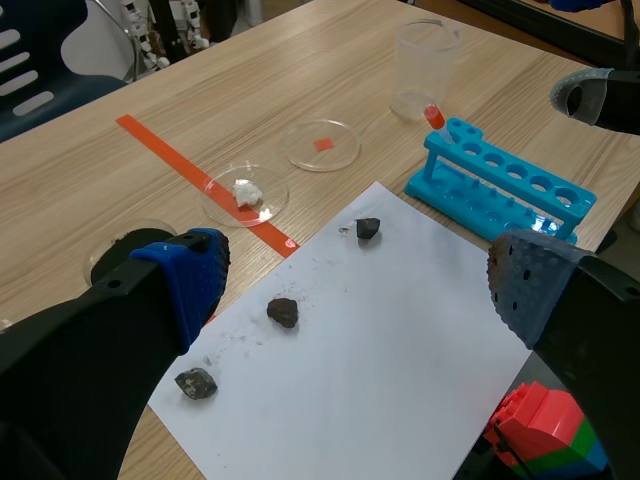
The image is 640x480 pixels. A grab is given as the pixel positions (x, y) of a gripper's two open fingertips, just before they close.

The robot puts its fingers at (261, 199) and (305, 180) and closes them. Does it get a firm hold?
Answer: No

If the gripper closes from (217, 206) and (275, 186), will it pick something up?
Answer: Yes

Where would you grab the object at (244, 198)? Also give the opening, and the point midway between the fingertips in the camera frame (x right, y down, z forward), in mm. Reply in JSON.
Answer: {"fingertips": [[225, 200], [269, 190]], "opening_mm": 48, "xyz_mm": [-80, -55, 416]}

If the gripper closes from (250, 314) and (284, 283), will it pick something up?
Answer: No

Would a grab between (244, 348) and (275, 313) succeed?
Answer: No

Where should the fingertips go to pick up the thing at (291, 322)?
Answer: [[255, 321], [310, 310]]

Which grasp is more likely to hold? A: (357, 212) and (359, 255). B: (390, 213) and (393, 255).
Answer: A

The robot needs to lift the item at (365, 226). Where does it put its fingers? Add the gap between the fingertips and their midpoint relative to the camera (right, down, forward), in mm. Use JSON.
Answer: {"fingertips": [[344, 230], [388, 236]], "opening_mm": 43, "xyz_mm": [42, -14, 384]}

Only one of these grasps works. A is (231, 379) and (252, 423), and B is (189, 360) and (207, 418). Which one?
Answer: B

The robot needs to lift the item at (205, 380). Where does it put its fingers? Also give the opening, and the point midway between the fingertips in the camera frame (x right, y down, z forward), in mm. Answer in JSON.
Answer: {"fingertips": [[190, 365], [208, 411]], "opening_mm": 40, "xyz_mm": [-93, 105, 293]}

